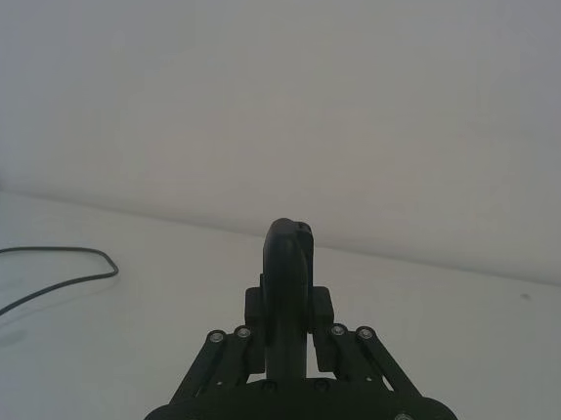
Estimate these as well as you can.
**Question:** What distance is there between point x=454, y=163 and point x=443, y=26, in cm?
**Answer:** 15

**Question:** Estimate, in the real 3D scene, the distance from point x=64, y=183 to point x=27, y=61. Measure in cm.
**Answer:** 19

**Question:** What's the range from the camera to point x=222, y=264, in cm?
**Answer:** 48

